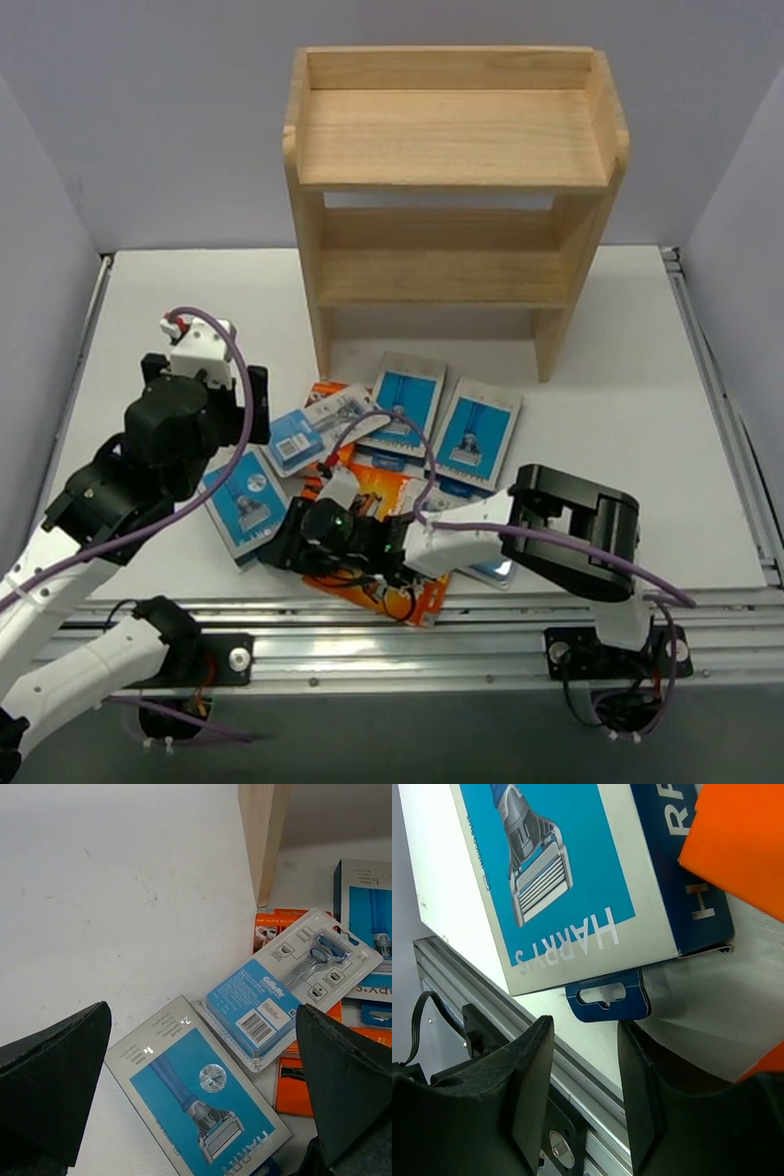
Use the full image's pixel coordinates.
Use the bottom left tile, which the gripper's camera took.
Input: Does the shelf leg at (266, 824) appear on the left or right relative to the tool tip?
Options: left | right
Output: right
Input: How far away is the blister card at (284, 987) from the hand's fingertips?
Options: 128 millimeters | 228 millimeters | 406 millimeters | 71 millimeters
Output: 228 millimeters
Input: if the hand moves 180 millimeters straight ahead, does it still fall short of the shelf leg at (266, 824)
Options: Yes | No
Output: Yes
